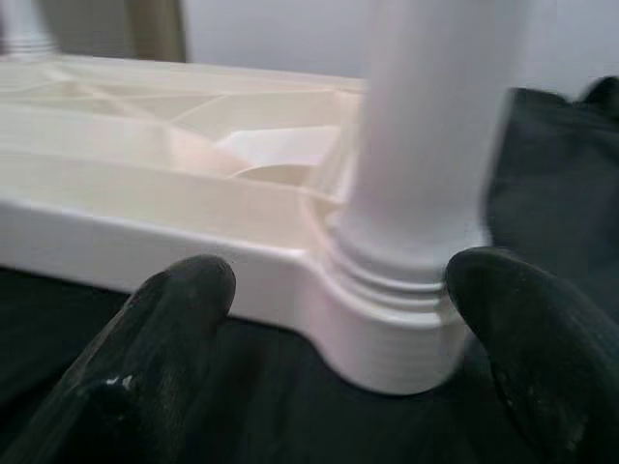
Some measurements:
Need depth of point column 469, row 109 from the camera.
The depth is 87 millimeters.
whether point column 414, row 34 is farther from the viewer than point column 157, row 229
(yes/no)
no
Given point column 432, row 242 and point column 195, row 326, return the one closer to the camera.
It's point column 195, row 326.
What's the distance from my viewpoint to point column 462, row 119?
Looks like 88 millimeters.
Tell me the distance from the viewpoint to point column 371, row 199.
I'd say 102 millimeters.
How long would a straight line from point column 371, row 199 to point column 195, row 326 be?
About 54 millimeters, straight-line.
